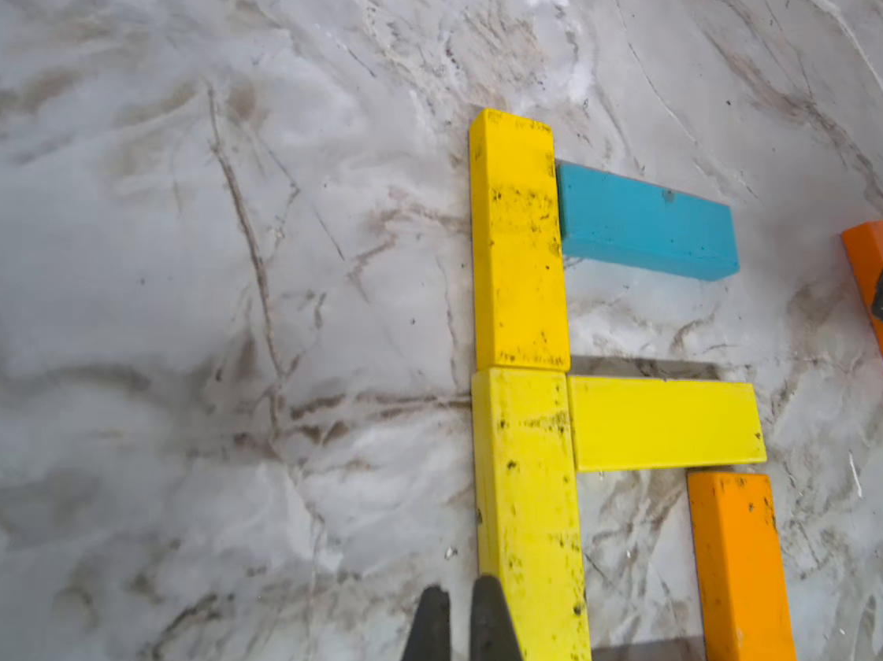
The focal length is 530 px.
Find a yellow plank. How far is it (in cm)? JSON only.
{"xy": [521, 410], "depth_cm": 16.8}
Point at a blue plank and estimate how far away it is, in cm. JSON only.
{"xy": [636, 223], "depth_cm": 20.9}
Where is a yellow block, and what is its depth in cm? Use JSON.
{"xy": [642, 423], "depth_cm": 18.5}
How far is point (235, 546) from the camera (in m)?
0.140
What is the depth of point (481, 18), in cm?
22.4
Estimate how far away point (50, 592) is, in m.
0.123
